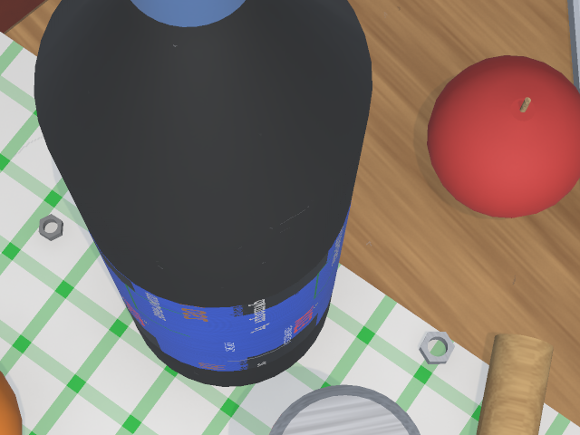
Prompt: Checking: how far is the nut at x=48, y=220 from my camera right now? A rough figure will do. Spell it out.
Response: Fifty-six centimetres

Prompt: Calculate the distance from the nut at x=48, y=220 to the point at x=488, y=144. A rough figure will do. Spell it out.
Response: Nineteen centimetres

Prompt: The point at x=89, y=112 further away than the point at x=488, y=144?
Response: No

